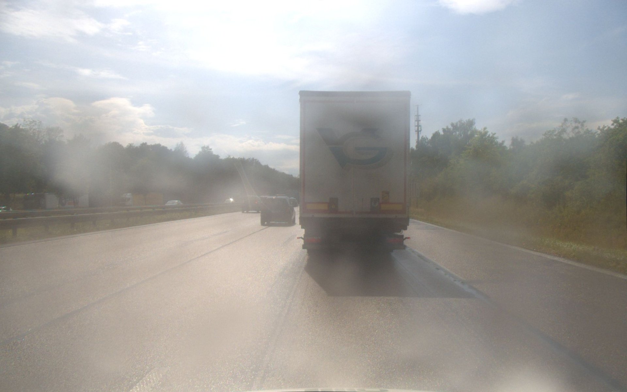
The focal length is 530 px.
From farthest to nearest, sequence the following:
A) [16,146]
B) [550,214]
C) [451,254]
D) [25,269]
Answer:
[16,146], [550,214], [451,254], [25,269]

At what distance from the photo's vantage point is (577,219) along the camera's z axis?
2733cm

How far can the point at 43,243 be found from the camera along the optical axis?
1636 cm

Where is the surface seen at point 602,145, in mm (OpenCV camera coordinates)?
(17616, -2803, 32732)

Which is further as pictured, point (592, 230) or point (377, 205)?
point (592, 230)

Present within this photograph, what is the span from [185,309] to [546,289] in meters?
5.93

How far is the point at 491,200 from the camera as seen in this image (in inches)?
1827

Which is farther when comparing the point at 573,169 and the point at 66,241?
the point at 573,169

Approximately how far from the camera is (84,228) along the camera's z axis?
868 inches

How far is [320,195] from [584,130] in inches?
1128

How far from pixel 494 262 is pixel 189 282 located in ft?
23.7

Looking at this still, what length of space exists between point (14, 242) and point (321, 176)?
1082cm

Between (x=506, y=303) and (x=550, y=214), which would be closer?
(x=506, y=303)

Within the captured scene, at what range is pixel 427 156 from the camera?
39.0 ft

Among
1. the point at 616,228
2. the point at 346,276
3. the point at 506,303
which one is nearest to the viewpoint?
the point at 506,303

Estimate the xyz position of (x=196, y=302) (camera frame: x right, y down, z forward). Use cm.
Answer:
(-176, 150, 759)

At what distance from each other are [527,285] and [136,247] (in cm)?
1090

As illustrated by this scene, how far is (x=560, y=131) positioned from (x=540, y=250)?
2166 cm

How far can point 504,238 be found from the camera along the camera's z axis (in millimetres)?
19755

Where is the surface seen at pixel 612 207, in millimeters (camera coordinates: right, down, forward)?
(14504, 687, 26061)

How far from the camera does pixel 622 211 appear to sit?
2488 cm

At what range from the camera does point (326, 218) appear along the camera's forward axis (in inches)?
479

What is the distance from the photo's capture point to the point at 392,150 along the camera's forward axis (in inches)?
472
